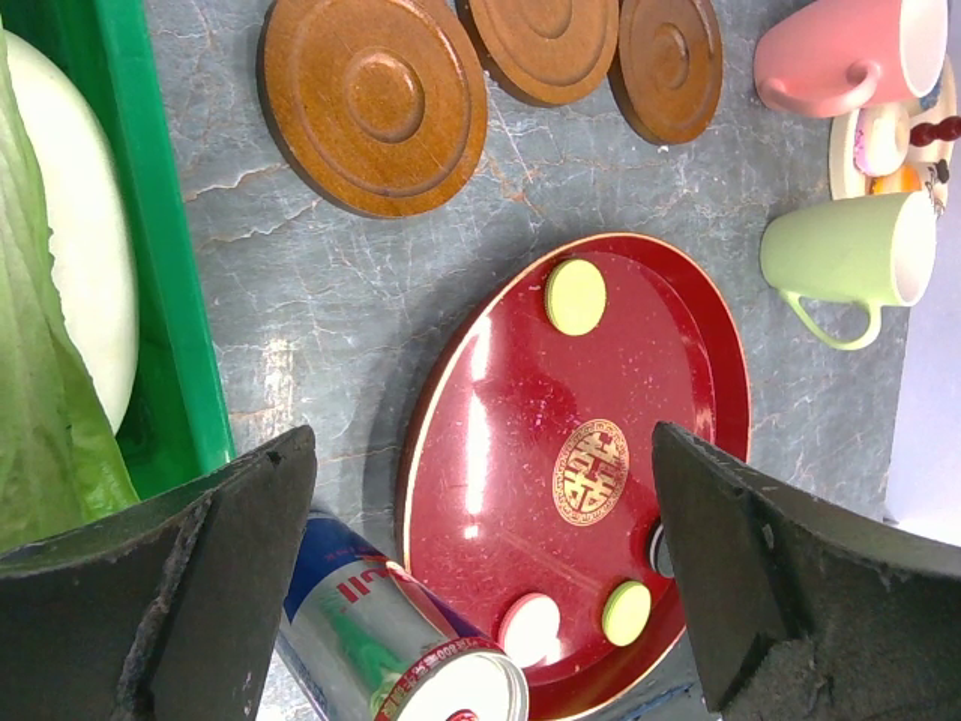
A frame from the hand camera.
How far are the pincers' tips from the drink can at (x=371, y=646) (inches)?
3.0 inches
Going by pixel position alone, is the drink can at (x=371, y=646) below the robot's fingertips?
Yes
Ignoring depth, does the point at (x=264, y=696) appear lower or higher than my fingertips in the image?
Lower
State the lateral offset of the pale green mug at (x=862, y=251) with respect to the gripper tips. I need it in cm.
Right: 26.7 centimeters
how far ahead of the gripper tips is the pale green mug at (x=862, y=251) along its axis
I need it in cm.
24.4 centimeters
